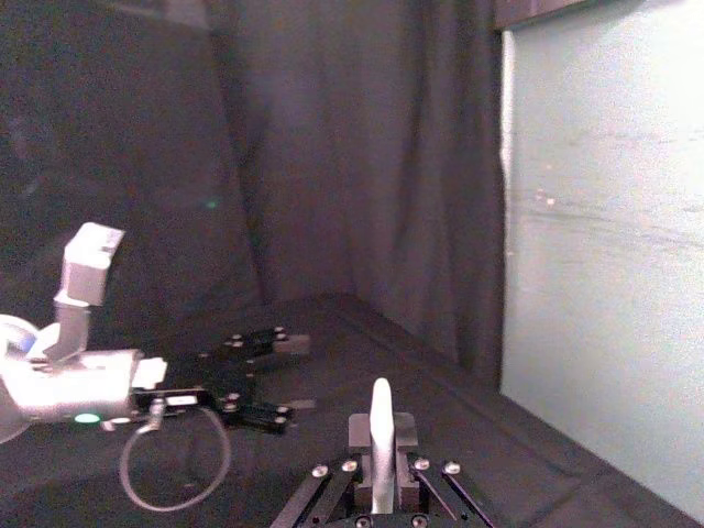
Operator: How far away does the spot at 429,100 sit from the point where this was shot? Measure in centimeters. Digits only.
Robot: 80.3
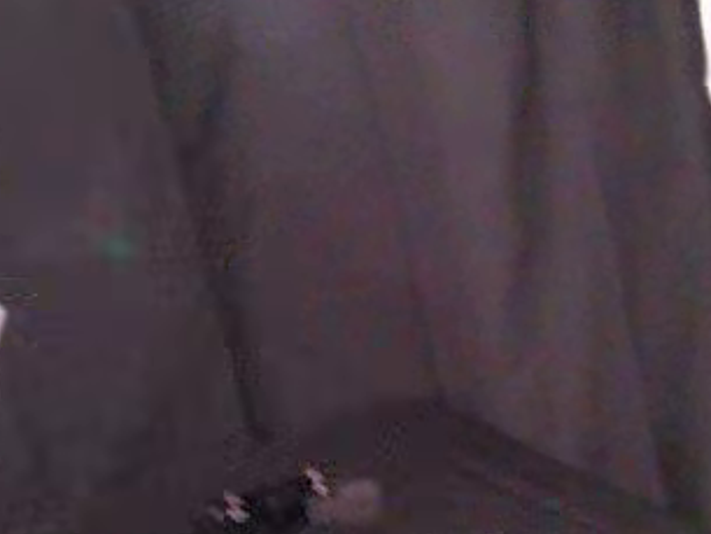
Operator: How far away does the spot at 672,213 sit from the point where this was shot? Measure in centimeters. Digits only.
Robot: 86.3
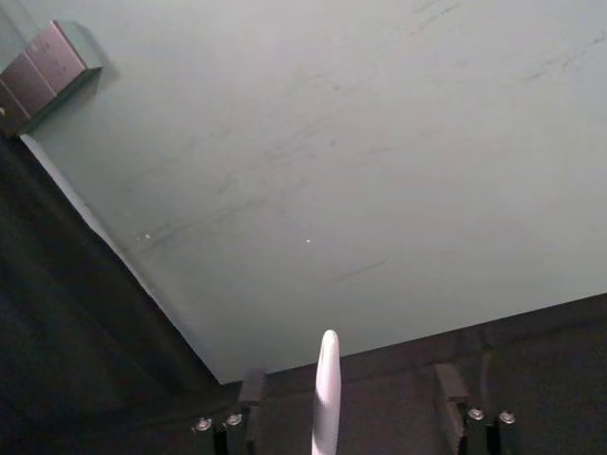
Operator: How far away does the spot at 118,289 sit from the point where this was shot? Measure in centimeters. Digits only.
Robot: 93.2
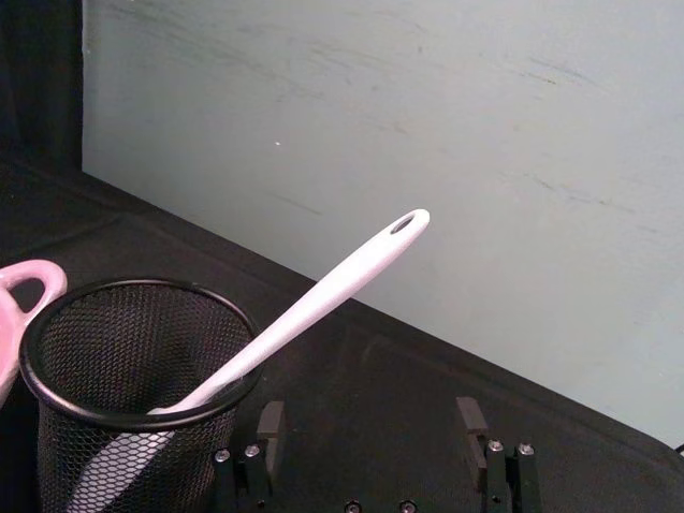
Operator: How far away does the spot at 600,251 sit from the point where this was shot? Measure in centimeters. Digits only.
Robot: 64.3
